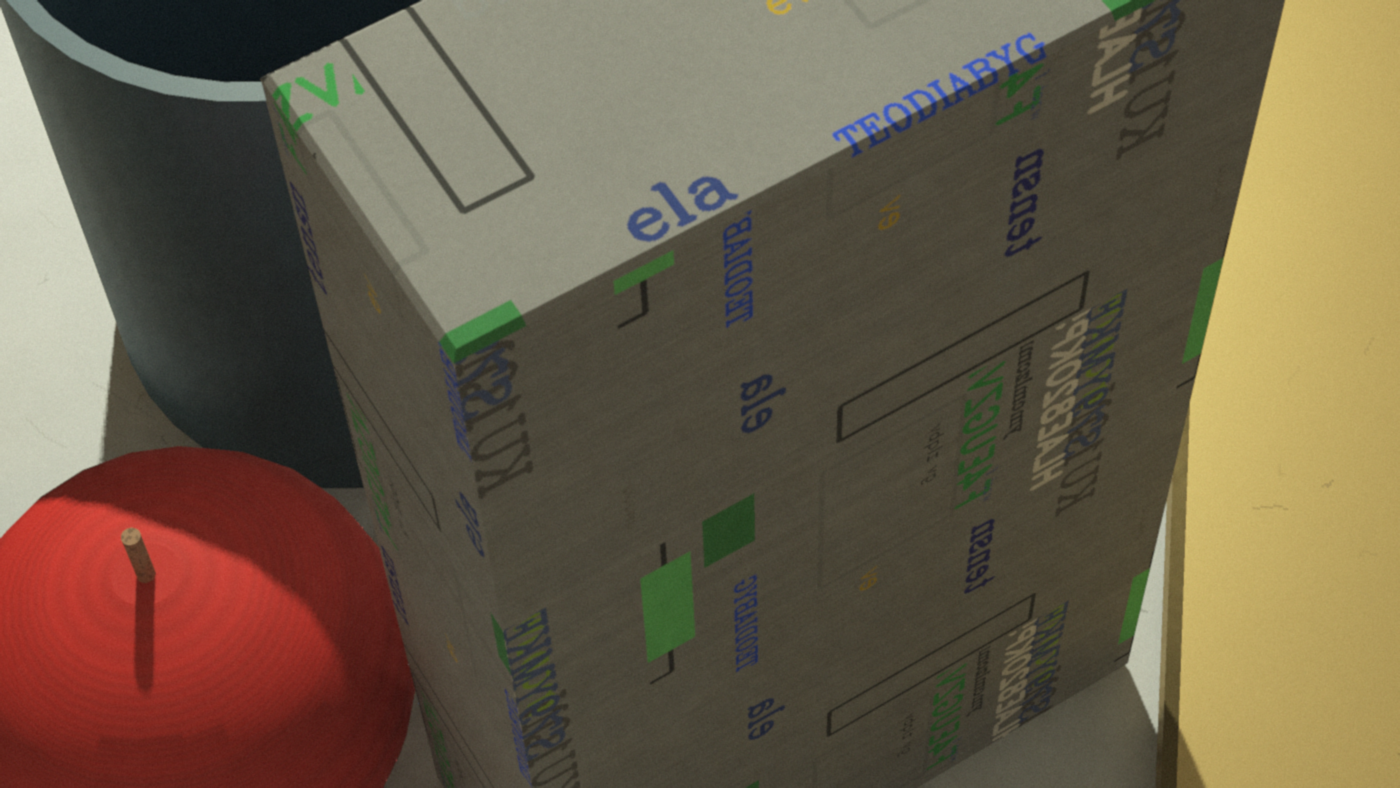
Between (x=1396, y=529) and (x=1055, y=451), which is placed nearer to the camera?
(x=1055, y=451)

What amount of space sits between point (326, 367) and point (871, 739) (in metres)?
0.10

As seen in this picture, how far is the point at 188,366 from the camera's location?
16.39 inches

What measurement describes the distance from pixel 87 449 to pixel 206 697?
9.4cm

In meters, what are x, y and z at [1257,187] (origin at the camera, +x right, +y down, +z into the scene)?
(0.089, -0.033, 0.447)

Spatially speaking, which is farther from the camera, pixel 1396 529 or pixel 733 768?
pixel 1396 529

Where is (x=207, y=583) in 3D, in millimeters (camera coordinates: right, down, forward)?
(-64, 24, 362)

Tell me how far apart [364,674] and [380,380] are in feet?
0.29

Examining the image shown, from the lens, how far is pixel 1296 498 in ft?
1.37

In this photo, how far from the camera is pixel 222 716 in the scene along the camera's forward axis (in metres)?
0.36

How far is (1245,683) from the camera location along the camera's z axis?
40.1 cm

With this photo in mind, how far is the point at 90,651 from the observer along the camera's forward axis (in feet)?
1.18

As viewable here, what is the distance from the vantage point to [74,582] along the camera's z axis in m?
0.36

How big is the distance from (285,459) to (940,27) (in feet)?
0.62

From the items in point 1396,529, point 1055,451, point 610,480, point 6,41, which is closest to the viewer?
point 610,480

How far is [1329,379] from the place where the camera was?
427mm

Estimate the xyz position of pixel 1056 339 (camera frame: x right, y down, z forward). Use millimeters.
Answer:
(40, -6, 317)

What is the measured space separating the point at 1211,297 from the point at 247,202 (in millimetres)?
127

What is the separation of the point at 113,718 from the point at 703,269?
13.1 cm

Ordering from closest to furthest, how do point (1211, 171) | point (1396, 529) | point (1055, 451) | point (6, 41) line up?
point (1211, 171), point (1055, 451), point (1396, 529), point (6, 41)

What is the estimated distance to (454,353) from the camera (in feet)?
0.82

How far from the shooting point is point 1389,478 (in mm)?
418
